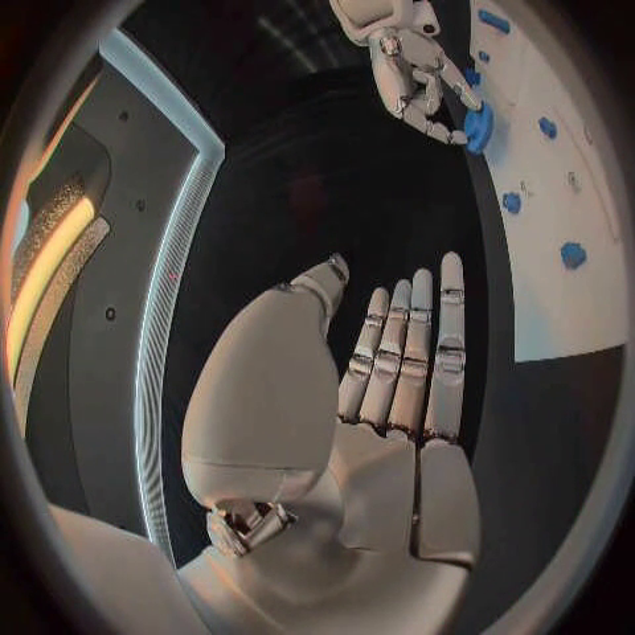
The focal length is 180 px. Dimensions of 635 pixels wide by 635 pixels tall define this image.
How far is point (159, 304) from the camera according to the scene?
3.215 ft
